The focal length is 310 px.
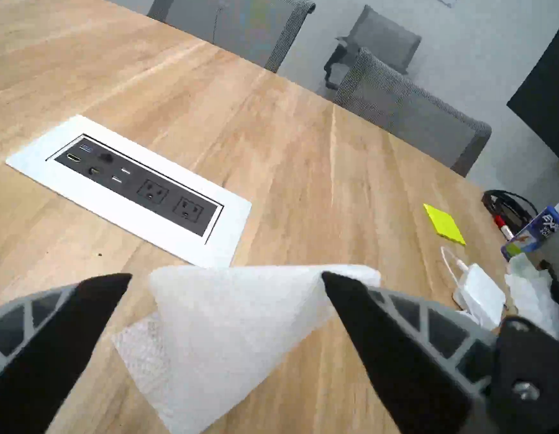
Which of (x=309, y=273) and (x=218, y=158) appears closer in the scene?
(x=309, y=273)

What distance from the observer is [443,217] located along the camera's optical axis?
0.611 metres

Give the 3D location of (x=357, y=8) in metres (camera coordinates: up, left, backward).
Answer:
(1.394, -0.557, -1.984)

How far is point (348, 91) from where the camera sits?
80.1 cm

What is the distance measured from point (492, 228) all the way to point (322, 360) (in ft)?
2.080

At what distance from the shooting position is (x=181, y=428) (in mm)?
191

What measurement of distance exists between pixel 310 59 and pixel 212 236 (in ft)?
7.484

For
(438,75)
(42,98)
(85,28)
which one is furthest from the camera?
(438,75)

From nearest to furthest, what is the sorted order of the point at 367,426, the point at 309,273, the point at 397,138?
1. the point at 309,273
2. the point at 367,426
3. the point at 397,138

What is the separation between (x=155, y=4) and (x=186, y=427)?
108.1 cm

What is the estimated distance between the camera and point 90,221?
257 millimetres

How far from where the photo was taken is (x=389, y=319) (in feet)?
0.268

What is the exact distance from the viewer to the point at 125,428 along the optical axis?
17.6cm

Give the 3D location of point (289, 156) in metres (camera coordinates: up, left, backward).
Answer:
(0.096, -0.019, -0.500)

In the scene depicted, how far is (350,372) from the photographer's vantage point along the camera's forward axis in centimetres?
29.0

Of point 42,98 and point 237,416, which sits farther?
point 42,98

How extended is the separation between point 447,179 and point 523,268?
0.887 ft

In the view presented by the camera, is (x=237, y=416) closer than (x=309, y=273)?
No

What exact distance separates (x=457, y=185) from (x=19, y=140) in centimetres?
89.6

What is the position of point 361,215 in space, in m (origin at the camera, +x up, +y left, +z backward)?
(0.003, -0.124, -0.482)

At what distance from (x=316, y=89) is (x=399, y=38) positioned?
2.196ft

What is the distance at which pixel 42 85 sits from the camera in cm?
33.9

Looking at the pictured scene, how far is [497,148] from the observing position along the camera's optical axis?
94.64 inches
